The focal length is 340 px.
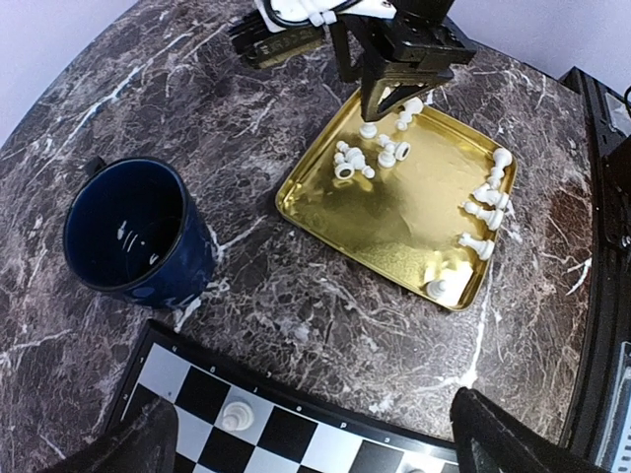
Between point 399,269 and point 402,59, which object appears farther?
point 399,269

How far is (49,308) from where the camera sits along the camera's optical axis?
0.24 metres

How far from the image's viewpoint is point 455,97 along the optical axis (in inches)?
12.84

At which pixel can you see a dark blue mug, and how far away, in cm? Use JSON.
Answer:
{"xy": [134, 231], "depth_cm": 24.3}

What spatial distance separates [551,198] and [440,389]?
22.1cm

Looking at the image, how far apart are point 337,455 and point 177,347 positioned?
132 mm

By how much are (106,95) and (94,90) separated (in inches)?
1.21

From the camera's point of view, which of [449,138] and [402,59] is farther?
[449,138]

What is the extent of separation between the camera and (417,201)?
27.4 cm

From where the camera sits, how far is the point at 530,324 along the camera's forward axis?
0.23m

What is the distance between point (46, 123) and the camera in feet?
1.06

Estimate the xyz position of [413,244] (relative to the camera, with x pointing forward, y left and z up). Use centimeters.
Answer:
(26.0, -8.4, -0.6)

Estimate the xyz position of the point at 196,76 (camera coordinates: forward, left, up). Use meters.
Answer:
(0.338, 0.125, 0.182)

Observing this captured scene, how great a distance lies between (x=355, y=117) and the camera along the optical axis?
30.8cm

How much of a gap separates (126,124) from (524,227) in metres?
0.41

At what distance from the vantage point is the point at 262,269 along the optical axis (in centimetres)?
25.6

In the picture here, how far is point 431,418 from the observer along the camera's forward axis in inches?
8.35

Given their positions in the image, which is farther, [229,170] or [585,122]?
[585,122]
